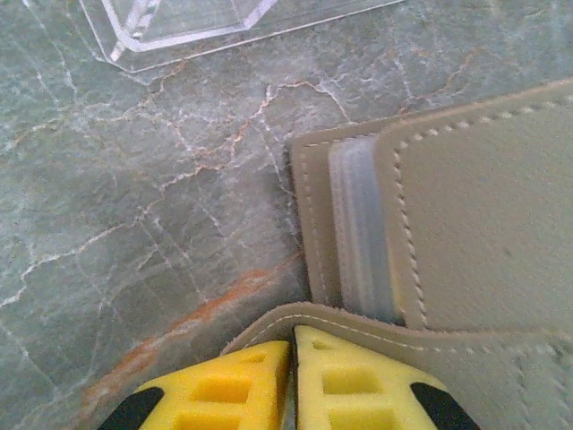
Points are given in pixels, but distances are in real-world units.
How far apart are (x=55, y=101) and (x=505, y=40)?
13.7 centimetres

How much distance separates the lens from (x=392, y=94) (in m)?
0.10

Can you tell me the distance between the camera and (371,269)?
77 mm

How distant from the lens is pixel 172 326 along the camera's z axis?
0.285ft

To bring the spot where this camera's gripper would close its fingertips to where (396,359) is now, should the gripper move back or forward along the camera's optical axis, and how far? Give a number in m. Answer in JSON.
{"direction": "back", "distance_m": 0.022}

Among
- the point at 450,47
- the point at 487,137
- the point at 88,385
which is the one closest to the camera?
the point at 487,137

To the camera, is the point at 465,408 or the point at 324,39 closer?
the point at 465,408

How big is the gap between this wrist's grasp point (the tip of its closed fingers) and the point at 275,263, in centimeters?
2.2

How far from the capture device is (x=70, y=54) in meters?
0.08

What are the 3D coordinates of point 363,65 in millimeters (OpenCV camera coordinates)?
(24, -44, 102)

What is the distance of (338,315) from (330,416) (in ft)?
0.08

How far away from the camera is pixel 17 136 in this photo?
7.6 cm

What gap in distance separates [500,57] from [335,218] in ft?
0.29

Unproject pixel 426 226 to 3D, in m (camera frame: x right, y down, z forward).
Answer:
(0.028, 0.002, 0.067)

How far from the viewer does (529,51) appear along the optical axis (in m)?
0.12

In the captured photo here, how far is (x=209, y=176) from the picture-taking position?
8.9 cm

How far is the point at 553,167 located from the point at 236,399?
73mm

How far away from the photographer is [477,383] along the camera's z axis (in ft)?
0.21

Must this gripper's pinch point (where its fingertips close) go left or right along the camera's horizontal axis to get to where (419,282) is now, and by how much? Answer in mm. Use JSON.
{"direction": "right", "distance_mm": 26}

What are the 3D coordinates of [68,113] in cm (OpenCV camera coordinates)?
(-4.8, -2.3, 7.9)

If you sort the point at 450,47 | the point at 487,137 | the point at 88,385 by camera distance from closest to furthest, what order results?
the point at 487,137, the point at 88,385, the point at 450,47

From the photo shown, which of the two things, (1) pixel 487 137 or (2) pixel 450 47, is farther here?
(2) pixel 450 47

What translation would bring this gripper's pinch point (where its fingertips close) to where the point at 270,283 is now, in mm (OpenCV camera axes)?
(-4, -17, 1)

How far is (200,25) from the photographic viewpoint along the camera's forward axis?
8.7 centimetres

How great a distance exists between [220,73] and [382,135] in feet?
0.15

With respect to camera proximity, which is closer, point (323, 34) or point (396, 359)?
point (396, 359)
